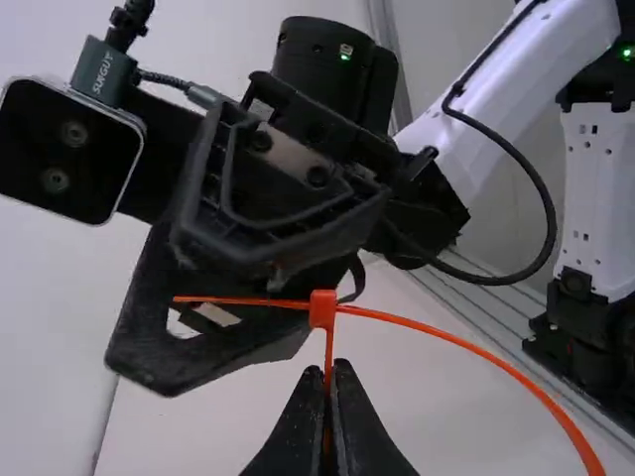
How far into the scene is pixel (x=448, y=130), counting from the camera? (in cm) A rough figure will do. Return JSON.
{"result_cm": 26}
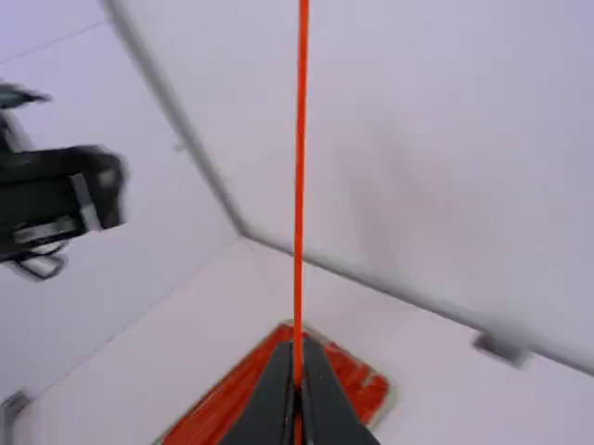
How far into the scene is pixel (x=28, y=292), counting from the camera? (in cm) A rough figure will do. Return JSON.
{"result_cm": 77}
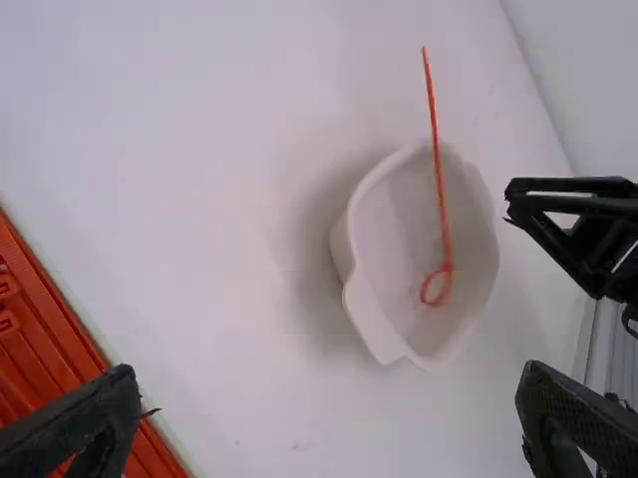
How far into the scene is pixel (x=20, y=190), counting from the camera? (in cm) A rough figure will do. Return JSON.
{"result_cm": 16}
